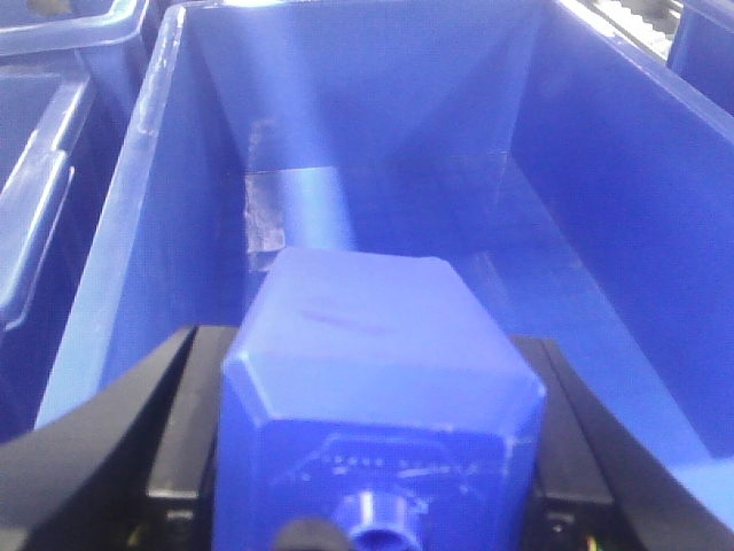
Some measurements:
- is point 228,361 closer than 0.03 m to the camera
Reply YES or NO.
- NO.
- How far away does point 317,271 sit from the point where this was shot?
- Around 0.105 m.
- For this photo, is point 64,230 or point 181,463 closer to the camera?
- Point 181,463.
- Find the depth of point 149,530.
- Around 0.077 m.
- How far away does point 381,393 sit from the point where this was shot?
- Around 0.071 m.
